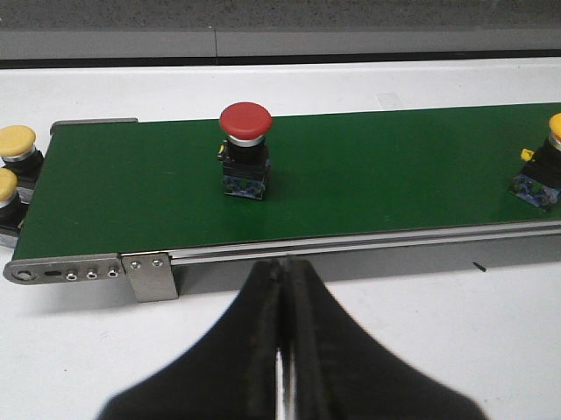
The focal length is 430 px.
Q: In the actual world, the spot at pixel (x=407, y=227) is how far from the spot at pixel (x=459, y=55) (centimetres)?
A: Estimated: 43 cm.
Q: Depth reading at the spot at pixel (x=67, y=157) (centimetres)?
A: It's about 38 cm away.
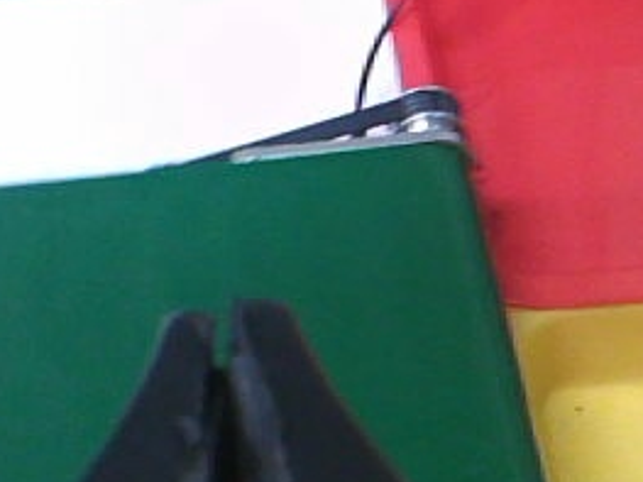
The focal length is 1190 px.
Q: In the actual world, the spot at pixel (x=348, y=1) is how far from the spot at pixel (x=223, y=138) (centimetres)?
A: Estimated: 10 cm.
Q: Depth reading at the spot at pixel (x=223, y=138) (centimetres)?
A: It's about 50 cm away.
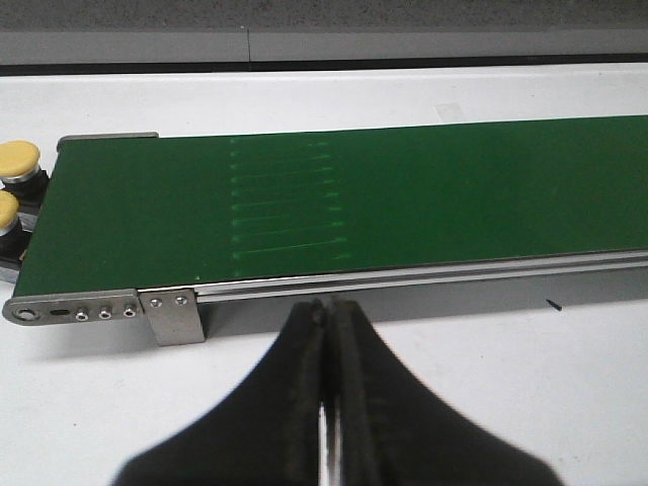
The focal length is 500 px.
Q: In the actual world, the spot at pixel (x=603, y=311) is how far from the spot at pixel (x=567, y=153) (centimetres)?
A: Estimated: 13 cm.
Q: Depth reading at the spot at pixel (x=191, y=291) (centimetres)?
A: It's about 32 cm away.
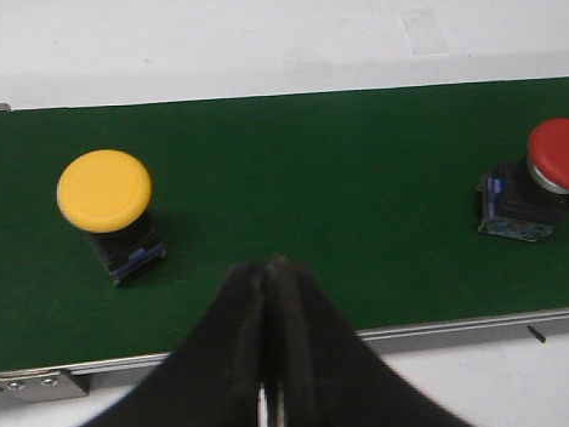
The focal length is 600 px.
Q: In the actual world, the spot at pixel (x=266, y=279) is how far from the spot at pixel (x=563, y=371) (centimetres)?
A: Estimated: 35 cm.
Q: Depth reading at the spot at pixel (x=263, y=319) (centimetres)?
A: It's about 9 cm away.
